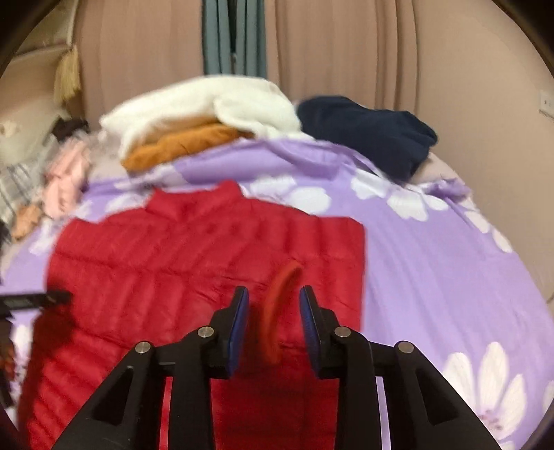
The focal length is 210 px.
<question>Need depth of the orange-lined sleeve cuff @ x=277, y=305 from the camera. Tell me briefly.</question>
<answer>Seen from the camera, the orange-lined sleeve cuff @ x=277, y=305 lies at a depth of 15.5cm.</answer>
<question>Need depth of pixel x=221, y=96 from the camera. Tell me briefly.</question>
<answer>Seen from the camera, pixel x=221, y=96 lies at a depth of 42.2cm.</answer>
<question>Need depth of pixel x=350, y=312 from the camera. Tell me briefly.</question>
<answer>Seen from the camera, pixel x=350, y=312 lies at a depth of 15.7cm.</answer>
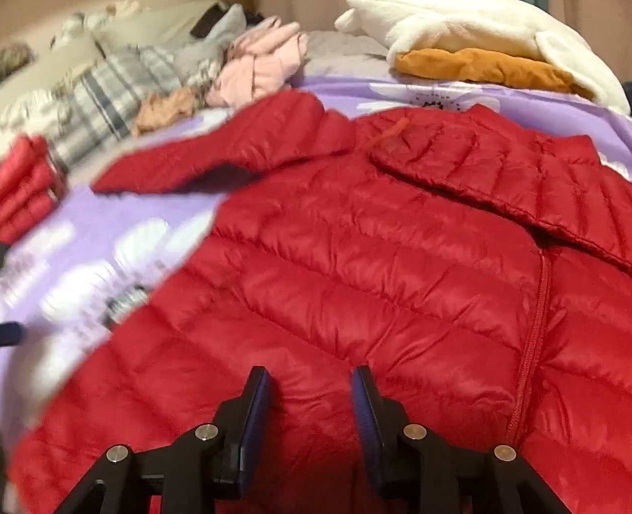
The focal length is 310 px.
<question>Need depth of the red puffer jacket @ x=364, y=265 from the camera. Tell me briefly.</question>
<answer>Seen from the camera, the red puffer jacket @ x=364, y=265 lies at a depth of 15.0cm.</answer>
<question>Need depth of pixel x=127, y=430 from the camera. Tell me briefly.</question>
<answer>Seen from the camera, pixel x=127, y=430 lies at a depth of 9.9cm.</answer>
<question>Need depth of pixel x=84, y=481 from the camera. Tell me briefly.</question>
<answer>Seen from the camera, pixel x=84, y=481 lies at a depth of 4.2cm.</answer>
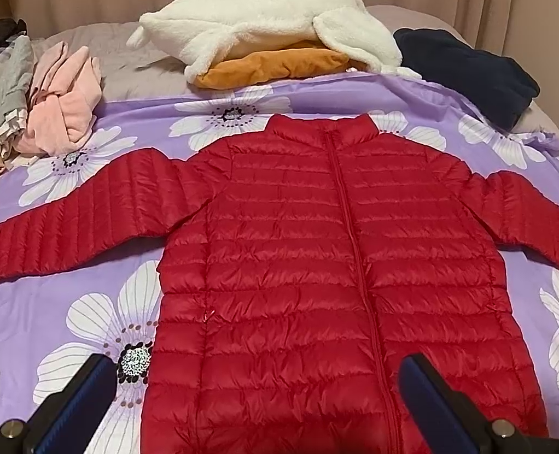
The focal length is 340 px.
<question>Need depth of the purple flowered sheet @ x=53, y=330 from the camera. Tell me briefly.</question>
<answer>Seen from the camera, the purple flowered sheet @ x=53, y=330 lies at a depth of 30.5cm.</answer>
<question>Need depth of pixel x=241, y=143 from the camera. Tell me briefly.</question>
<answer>Seen from the camera, pixel x=241, y=143 lies at a depth of 50.0cm.</answer>
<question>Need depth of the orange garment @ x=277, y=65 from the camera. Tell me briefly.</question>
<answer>Seen from the camera, the orange garment @ x=277, y=65 lies at a depth of 59.4cm.</answer>
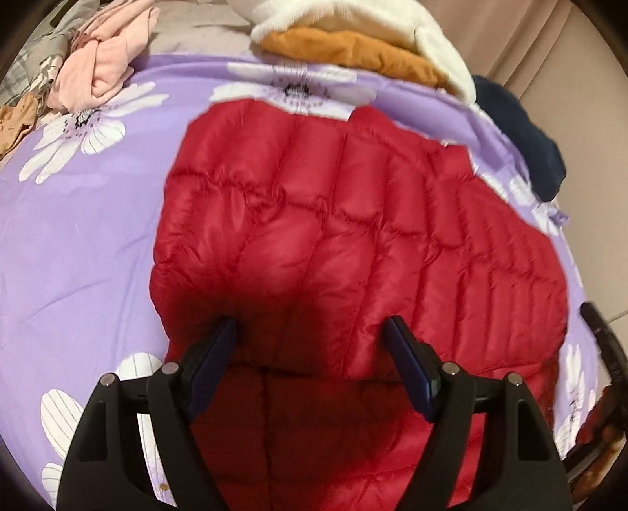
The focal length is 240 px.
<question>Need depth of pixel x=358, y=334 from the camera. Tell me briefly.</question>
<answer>Seen from the camera, pixel x=358, y=334 lies at a depth of 11.2cm.</answer>
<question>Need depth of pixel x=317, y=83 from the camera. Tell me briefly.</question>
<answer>Seen from the camera, pixel x=317, y=83 lies at a depth of 28.4cm.</answer>
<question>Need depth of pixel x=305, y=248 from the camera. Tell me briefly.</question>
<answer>Seen from the camera, pixel x=305, y=248 lies at a depth of 11.8cm.</answer>
